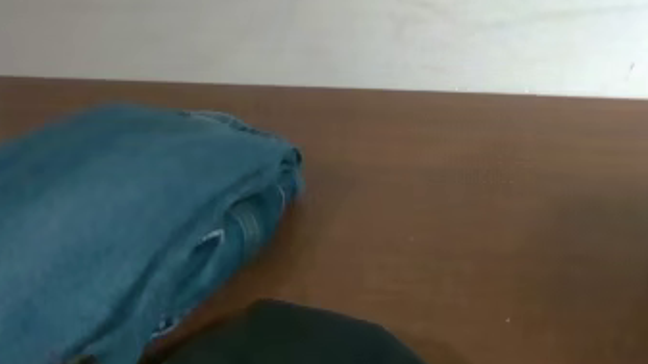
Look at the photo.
[request] Estimate the camera's range to point x=539, y=199. Give it in inches.
[reply] 17.4 inches
[request] Is point x=398, y=247 nearer to the camera than point x=469, y=105, or the other way round?
[reply] point x=398, y=247
[request] Which one is closer to the lens, point x=410, y=202 or point x=423, y=125, in this image?
[reply] point x=410, y=202
[request] How far is point x=374, y=58 from point x=469, y=105 in inches?
[reply] 4.2 inches
[request] Pick the farther one: point x=374, y=58 or point x=534, y=164.
[reply] point x=374, y=58
[request] Please compute the straight-line distance between point x=534, y=164 and point x=398, y=247. Give it in inches.
[reply] 6.0 inches
